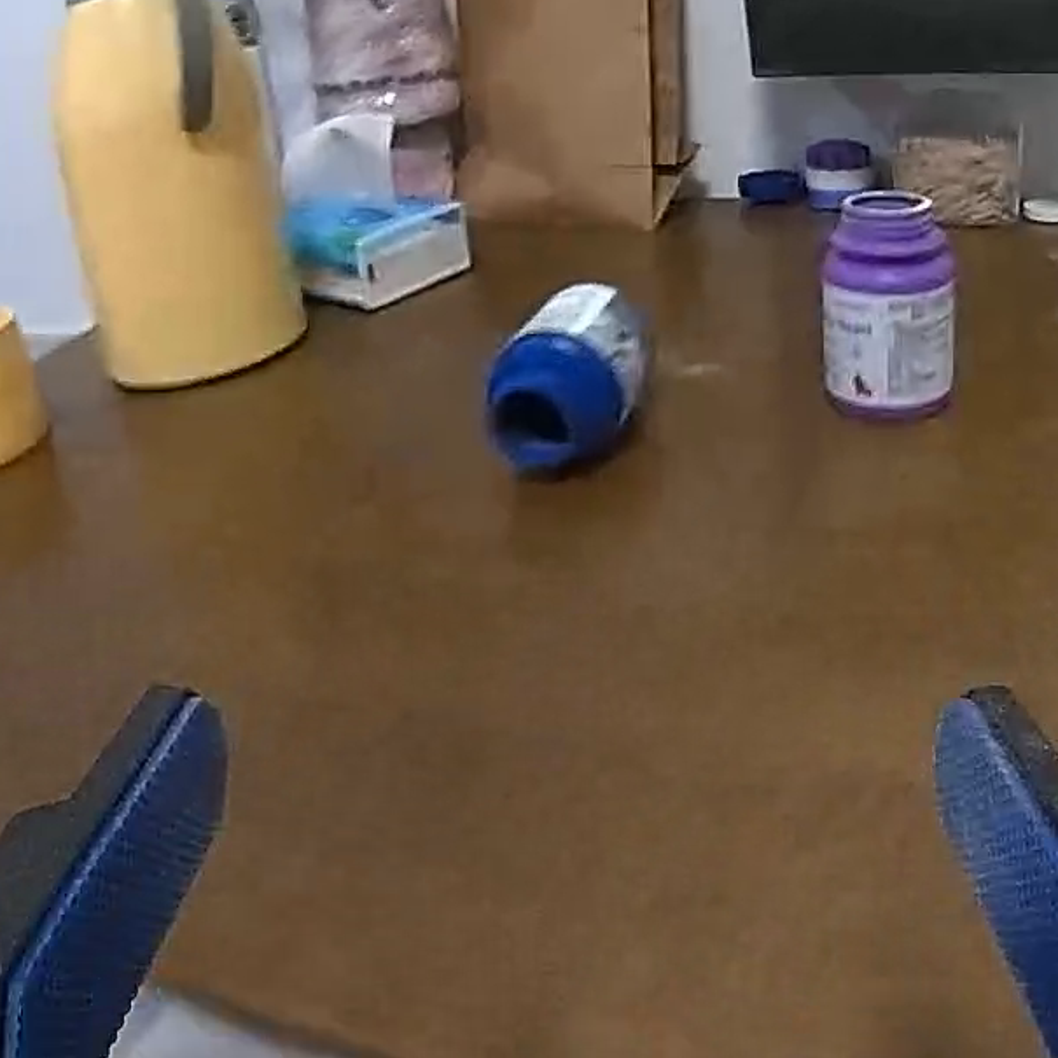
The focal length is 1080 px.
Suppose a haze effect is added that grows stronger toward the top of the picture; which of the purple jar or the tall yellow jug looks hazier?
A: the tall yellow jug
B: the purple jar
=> A: the tall yellow jug
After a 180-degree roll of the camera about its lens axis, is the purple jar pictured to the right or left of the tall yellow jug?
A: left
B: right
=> A: left
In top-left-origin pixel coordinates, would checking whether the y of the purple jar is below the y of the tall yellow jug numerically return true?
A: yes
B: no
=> B: no
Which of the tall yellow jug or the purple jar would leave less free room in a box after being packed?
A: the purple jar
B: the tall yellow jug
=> B: the tall yellow jug
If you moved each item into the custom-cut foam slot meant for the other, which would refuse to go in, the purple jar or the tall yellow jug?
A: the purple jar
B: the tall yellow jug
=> B: the tall yellow jug
